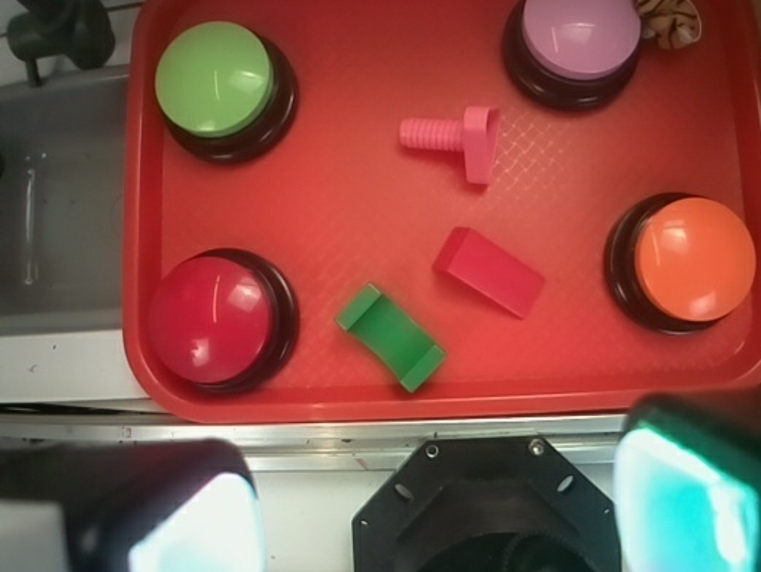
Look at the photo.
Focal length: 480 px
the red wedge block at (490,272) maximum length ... 2.5 in.
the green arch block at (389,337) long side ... 2.5 in.
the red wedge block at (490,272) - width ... 1.2 in.
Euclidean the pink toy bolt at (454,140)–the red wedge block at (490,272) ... 3.2 in.
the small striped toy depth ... 11.0 in.
